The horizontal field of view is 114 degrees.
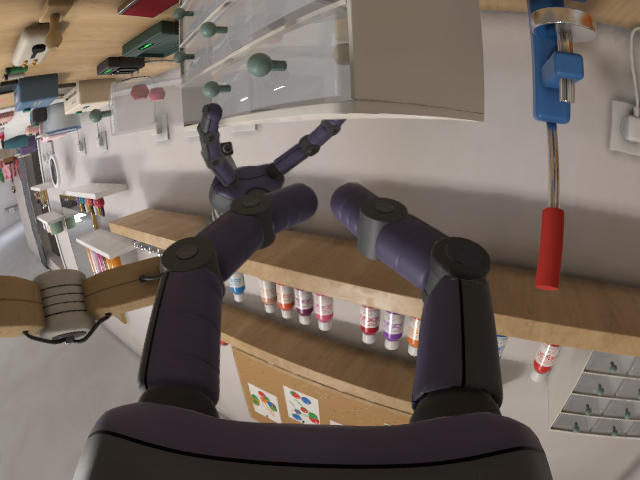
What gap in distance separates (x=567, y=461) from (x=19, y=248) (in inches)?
264.59

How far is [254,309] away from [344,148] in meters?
0.544

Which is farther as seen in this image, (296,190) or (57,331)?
(57,331)

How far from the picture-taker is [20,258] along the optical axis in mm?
3368

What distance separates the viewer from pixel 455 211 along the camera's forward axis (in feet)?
1.765

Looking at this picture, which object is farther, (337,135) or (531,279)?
(337,135)

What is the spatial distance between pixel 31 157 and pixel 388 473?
4084 mm

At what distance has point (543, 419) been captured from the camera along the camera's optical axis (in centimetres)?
55.2

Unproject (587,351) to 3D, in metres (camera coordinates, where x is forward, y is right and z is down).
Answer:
(0.347, 0.406, 0.169)

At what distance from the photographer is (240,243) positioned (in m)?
0.104

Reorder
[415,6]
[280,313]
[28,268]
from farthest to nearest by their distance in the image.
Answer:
[28,268] > [280,313] > [415,6]

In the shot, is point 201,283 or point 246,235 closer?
point 201,283

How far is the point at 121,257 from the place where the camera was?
4.383 ft

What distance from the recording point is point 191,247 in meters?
0.093

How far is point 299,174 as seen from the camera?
679 mm

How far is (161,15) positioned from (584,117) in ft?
2.266

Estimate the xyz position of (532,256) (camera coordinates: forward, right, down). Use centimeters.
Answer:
(48.6, 37.9, 2.9)

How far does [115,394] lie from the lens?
1.436 m

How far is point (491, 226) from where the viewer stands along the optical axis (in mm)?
511

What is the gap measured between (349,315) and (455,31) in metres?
0.656

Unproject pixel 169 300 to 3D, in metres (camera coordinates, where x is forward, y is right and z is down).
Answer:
(0.075, -0.039, 0.016)

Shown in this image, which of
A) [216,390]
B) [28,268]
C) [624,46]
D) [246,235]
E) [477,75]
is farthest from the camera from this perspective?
[28,268]

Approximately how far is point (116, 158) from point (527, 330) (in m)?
1.396
